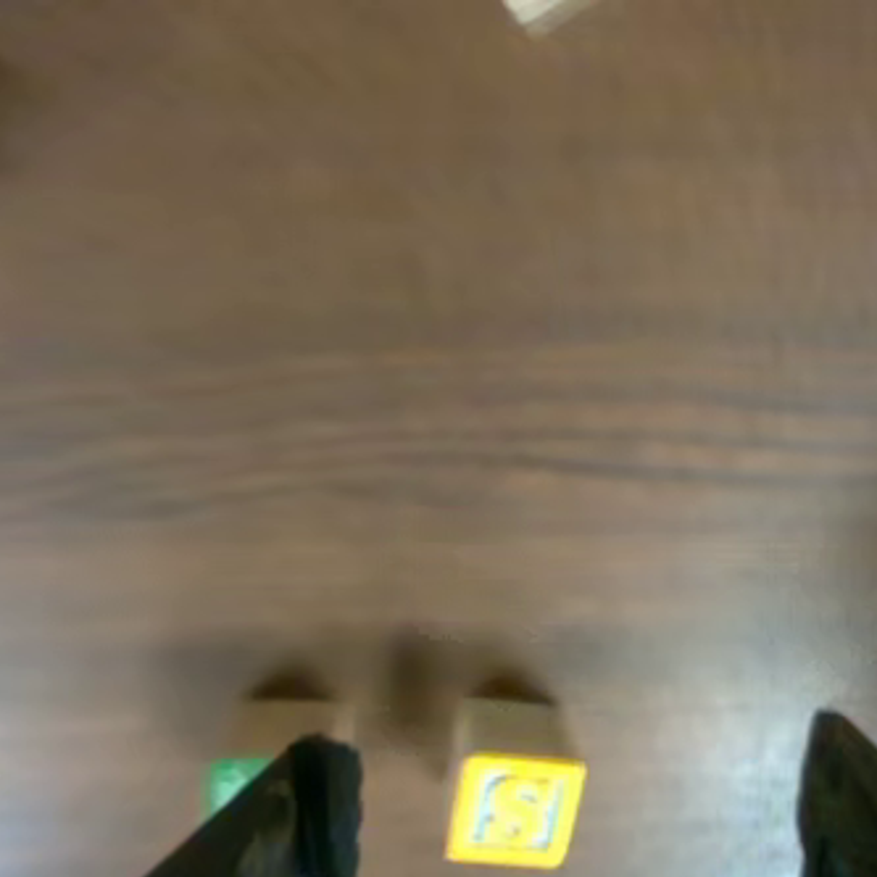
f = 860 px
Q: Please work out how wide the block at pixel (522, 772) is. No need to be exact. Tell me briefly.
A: roughly 3 cm
